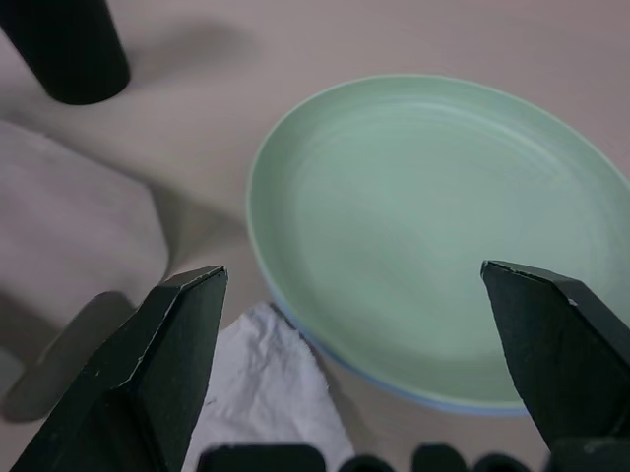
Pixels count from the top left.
Query: Is the spot at pixel (547, 435) nearer than 5.5 inches to the camera or not? (Y/N)
Result: Y
Query: Please report how much more distance separates the camera from the spot at pixel (559, 190) than from the spot at pixel (325, 365). (in inches)
Result: 1.8 inches
Query: Can you tell how far the spot at pixel (165, 451) is from the camera? (in inches)
Result: 2.6 inches
Query: Straight-line distance, the spot at pixel (298, 417) to the spot at pixel (559, 190)? (in inches)
Result: 7.1 inches
Query: distance from camera to the spot at pixel (298, 417)? (in inches)
Result: 6.0 inches
Query: The spot at pixel (97, 48) and the spot at pixel (213, 417): which is further from the camera?
Result: The spot at pixel (97, 48)
